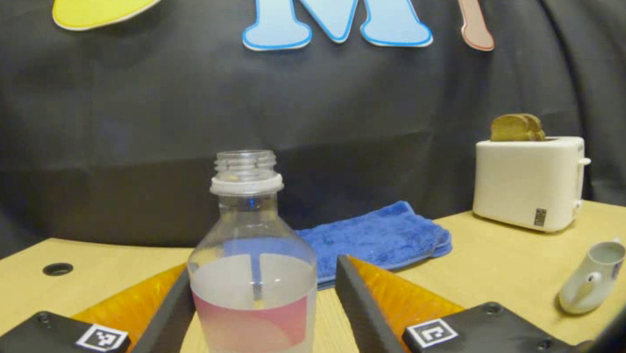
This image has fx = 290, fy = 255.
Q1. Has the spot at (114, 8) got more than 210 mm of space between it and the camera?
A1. yes

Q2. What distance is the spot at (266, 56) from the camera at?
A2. 429 mm

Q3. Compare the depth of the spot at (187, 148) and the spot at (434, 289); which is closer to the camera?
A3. the spot at (434, 289)

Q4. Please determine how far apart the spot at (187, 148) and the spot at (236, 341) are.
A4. 389 mm

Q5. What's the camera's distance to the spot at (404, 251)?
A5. 407 mm

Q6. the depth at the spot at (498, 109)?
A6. 596 mm

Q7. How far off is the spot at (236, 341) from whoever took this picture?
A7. 112 mm

